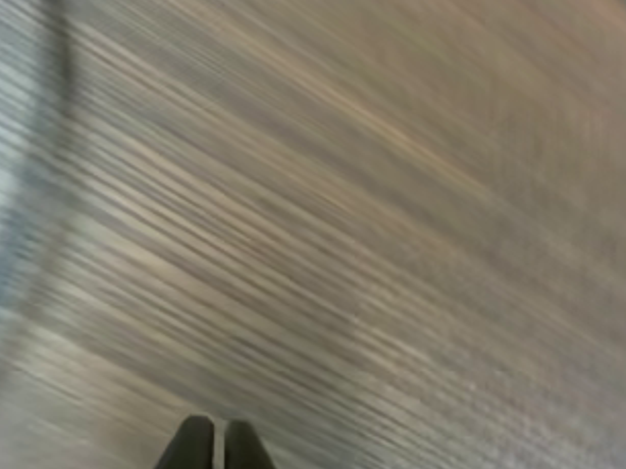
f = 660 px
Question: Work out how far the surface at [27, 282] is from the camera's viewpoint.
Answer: That's 15.6 cm.

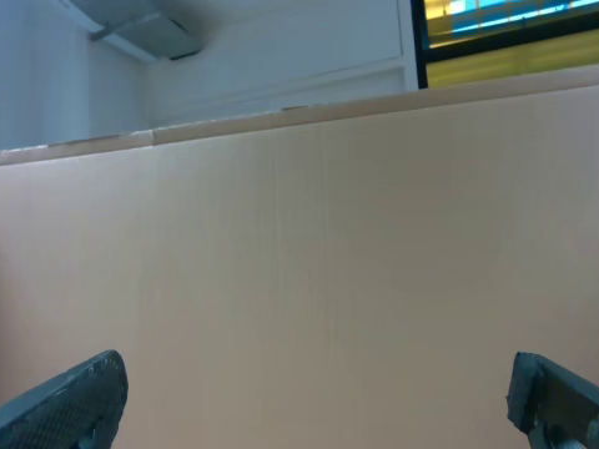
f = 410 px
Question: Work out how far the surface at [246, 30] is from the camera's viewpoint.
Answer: That's 277.1 cm.

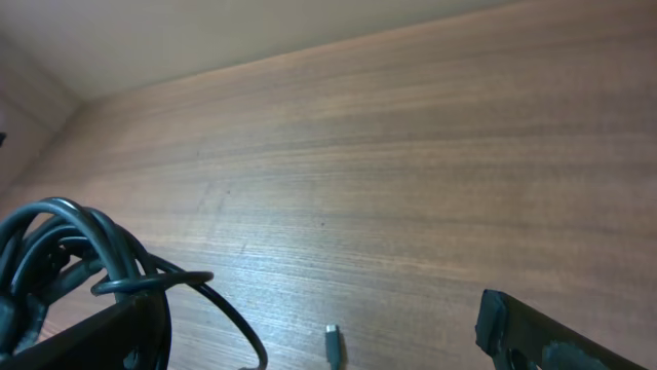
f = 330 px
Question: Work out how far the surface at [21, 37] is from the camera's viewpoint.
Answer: That's 72.3 cm.

